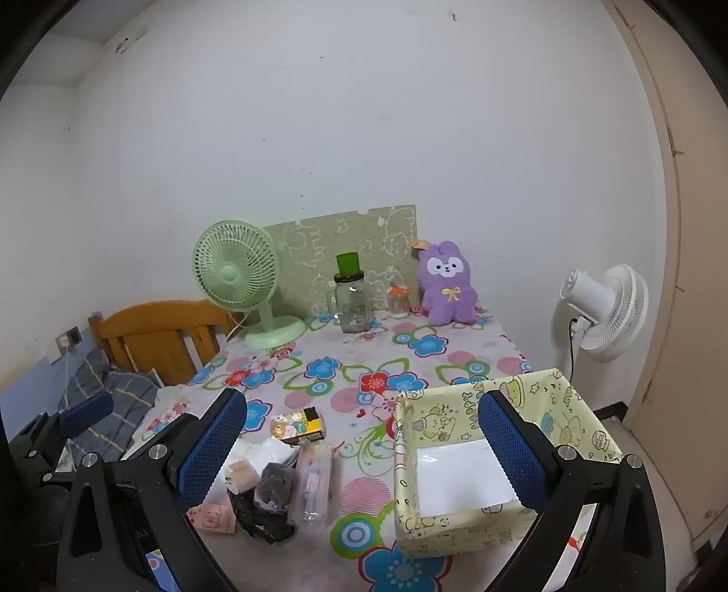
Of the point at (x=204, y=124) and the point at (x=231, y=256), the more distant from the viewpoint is the point at (x=204, y=124).
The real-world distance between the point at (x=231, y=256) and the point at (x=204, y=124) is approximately 20.3 in.
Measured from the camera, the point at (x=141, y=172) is 26.6 in away.
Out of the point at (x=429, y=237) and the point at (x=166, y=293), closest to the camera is the point at (x=429, y=237).
